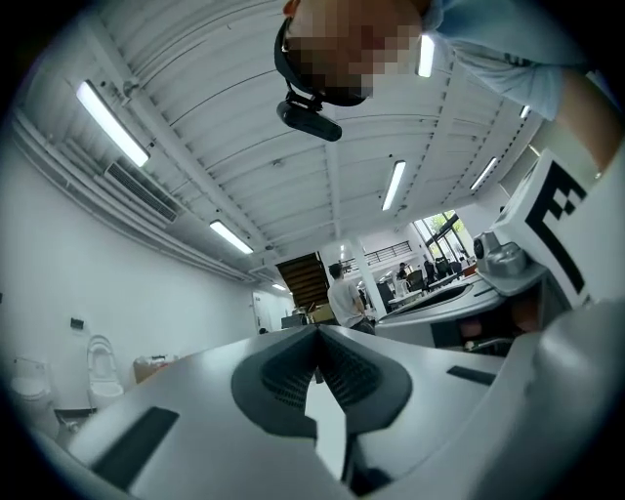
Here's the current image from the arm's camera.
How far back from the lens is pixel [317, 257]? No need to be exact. 4.9 meters.
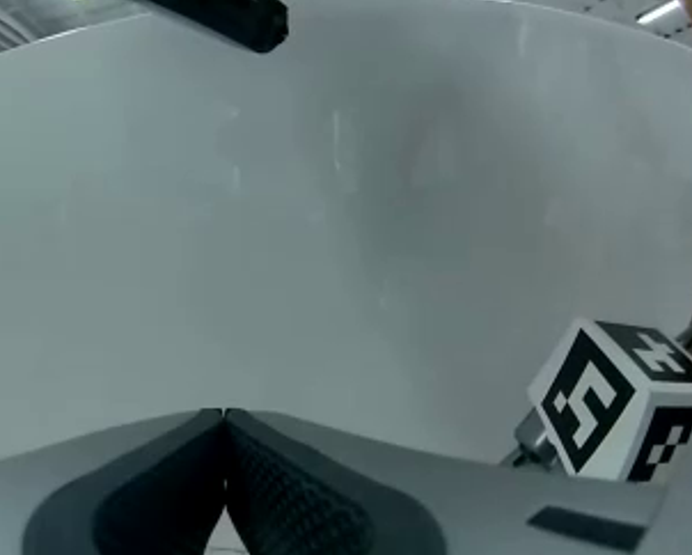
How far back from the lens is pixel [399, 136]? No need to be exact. 0.3 meters.
